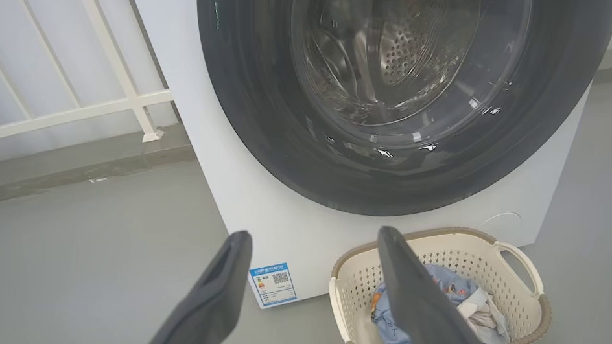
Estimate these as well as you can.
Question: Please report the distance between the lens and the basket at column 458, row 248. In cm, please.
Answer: 55.5 cm

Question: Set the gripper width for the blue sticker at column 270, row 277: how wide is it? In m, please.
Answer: 0.061 m

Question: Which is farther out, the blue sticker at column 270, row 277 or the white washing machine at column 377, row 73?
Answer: the blue sticker

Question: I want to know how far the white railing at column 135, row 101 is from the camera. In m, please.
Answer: 1.033 m

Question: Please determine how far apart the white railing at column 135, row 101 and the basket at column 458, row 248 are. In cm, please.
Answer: 104.0 cm

